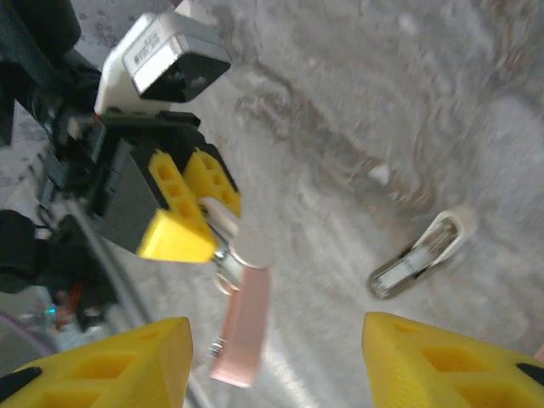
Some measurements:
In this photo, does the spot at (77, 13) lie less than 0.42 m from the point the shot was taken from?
No.
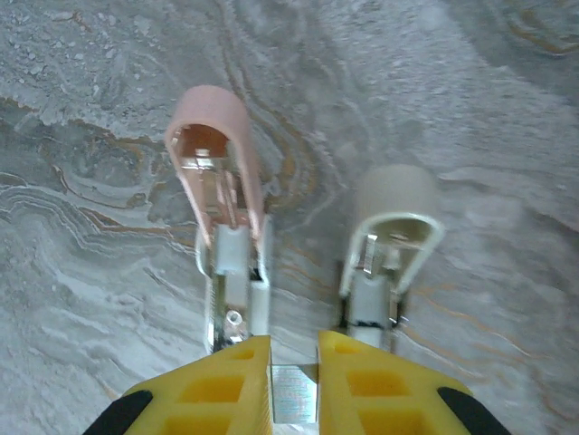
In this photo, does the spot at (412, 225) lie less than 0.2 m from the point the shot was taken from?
Yes.
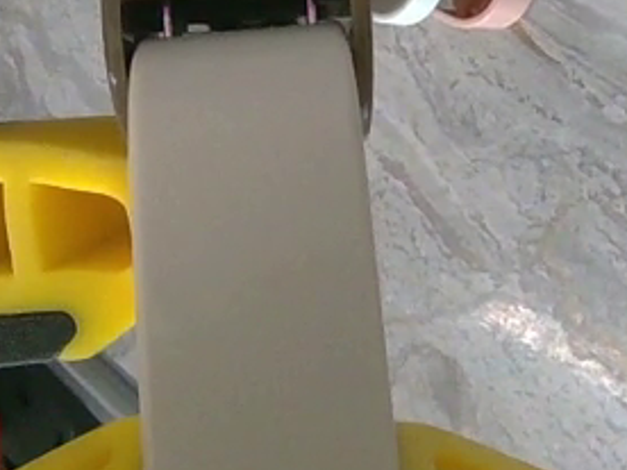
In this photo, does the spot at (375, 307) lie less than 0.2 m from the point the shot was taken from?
Yes.
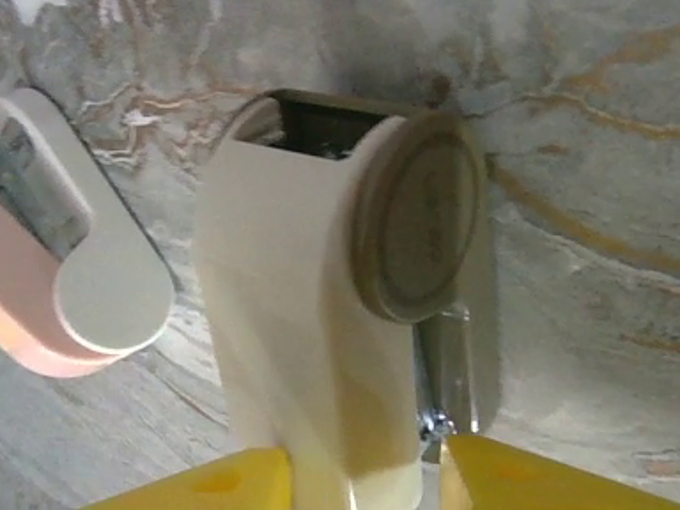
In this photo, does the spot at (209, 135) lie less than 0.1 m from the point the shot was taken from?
No.
